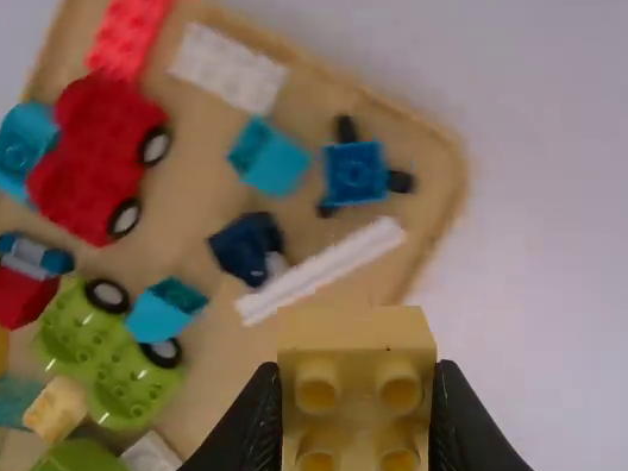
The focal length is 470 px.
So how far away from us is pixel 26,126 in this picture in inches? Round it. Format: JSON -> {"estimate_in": 11}
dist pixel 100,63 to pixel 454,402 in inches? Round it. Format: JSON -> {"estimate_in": 11}
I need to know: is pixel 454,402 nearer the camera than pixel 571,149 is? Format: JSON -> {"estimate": true}
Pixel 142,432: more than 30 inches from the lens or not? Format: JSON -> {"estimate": false}
